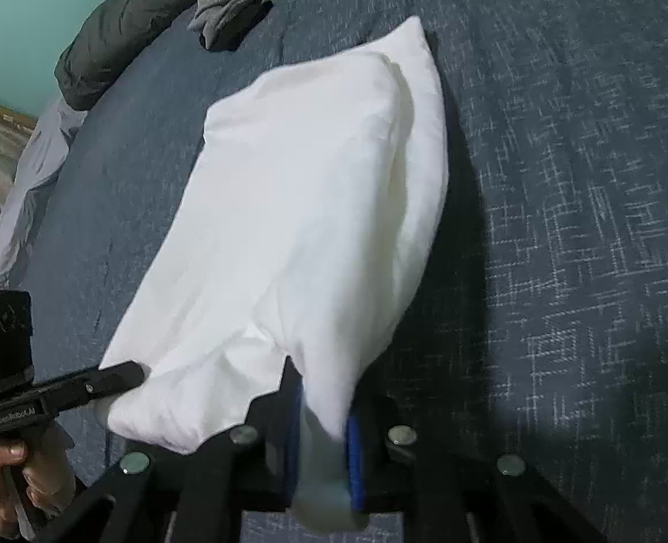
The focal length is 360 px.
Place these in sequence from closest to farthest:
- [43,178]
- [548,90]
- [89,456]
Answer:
[548,90] → [89,456] → [43,178]

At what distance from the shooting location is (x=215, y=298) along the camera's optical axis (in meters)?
0.235

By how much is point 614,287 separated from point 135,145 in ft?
2.297

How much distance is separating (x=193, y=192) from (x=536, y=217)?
0.293 metres

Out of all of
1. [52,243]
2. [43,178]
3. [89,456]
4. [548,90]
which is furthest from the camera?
[43,178]

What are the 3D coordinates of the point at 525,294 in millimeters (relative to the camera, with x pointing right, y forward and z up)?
(95, 159, -11)

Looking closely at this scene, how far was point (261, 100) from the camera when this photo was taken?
0.980ft

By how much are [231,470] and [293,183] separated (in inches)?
7.78

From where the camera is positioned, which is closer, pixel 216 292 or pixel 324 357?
pixel 324 357

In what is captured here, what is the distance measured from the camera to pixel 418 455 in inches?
2.98

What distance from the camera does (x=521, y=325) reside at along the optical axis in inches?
6.10

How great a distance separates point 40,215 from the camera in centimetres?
94.0

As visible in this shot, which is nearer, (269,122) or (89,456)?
(269,122)

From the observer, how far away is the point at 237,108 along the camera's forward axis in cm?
31.5

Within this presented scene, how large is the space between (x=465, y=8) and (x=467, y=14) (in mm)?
10

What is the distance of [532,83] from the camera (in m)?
0.187

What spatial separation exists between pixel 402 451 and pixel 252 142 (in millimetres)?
280

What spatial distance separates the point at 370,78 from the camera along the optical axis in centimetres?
23.1

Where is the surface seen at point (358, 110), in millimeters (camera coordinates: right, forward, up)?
(17, 224, 108)

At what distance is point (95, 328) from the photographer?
44.0cm

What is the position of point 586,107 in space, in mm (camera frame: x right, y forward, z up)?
(155, 160, 100)

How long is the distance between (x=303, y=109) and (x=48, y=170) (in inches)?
51.78

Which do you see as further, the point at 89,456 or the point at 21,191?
the point at 21,191
